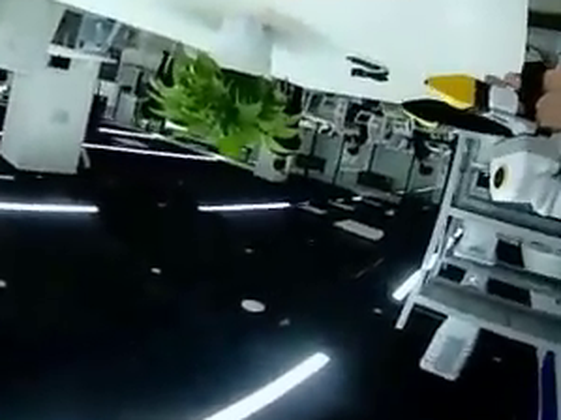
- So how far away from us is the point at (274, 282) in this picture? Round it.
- 4.3 m.
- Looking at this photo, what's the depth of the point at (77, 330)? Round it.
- 2.5 m.
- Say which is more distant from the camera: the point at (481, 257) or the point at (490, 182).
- The point at (481, 257).
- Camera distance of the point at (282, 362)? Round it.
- 3.0 m.
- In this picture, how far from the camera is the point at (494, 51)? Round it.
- 0.7 m.
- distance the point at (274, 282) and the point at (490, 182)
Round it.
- 4.0 m.
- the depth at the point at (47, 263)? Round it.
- 3.1 m.
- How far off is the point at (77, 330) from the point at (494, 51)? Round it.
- 2.8 m.
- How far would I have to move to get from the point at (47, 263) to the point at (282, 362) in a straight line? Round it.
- 2.2 m.
